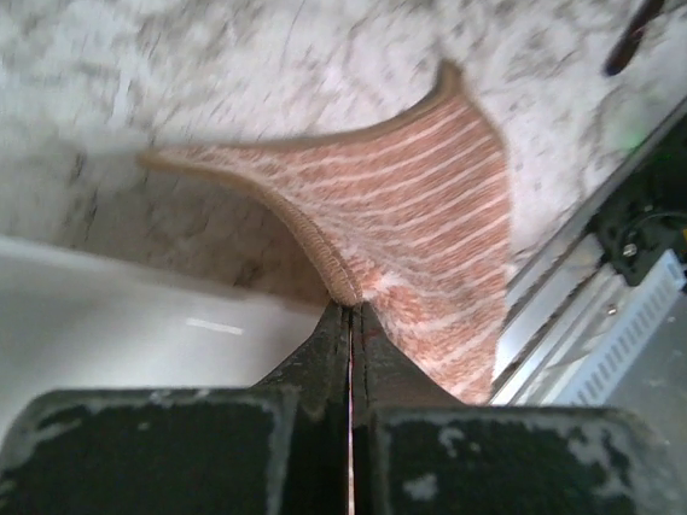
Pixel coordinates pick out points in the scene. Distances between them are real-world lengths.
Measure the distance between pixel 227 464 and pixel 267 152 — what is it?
25.0 centimetres

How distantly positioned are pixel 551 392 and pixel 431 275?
14.2 centimetres

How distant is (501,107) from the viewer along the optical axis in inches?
13.67

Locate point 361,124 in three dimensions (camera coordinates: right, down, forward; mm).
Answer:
(12, -84, 298)

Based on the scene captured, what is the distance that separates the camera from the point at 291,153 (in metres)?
0.275

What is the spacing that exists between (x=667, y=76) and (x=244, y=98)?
0.410m

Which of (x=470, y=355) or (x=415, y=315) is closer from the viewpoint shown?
(x=415, y=315)

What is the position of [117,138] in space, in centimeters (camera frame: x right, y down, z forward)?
(-11.4, -6.1, 24.1)

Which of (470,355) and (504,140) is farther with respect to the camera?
(504,140)

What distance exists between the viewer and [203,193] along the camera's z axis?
256 millimetres

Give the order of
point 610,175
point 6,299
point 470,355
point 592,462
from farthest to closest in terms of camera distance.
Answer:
point 610,175 > point 470,355 > point 6,299 > point 592,462

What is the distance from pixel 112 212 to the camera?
0.238m

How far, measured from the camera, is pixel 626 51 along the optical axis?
1.345ft

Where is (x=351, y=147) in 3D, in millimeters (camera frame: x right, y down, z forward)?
(5, -68, 291)

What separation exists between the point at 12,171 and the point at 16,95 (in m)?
0.037

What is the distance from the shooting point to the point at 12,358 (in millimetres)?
215

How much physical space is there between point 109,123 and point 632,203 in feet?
1.270

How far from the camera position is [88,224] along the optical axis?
0.233 m

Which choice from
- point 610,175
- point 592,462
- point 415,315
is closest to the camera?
point 592,462

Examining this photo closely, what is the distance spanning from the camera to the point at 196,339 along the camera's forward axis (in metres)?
0.246

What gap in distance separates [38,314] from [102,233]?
0.046 m

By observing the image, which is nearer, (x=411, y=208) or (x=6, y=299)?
(x=6, y=299)

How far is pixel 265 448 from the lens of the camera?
34 millimetres
